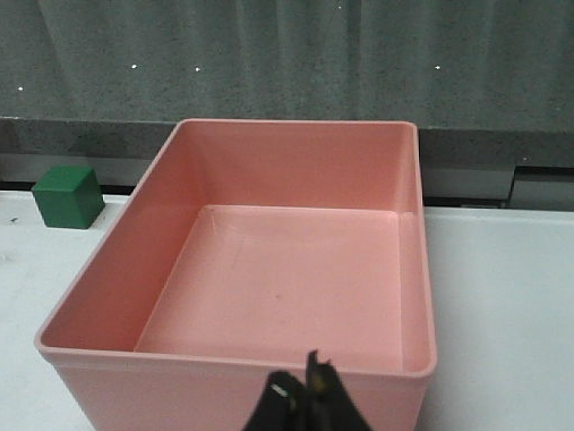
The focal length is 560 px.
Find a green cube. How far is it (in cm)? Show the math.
Location: (68, 197)
Edge pixels: (67, 166), (67, 227)
Span in pixels = 227 - 166 = 61 px
Physical span ≈ 6.7 cm
Distance from the camera = focal length * physical span / span in pixels = 560 * 6.7 / 61 = 61.5 cm
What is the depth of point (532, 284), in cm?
51.0
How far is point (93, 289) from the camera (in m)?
0.40
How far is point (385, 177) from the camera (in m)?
0.58
